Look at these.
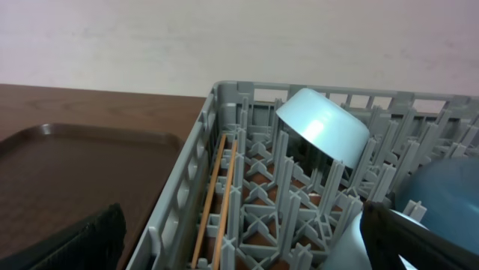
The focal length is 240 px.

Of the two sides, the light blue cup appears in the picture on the right.
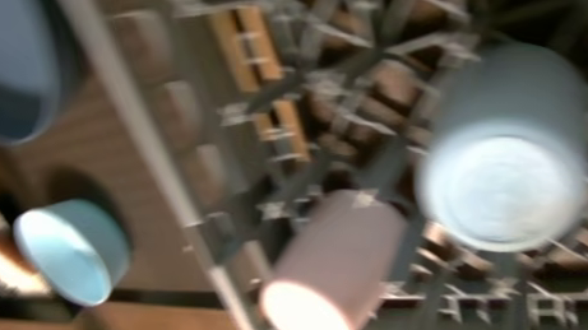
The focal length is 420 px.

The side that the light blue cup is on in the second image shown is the left.
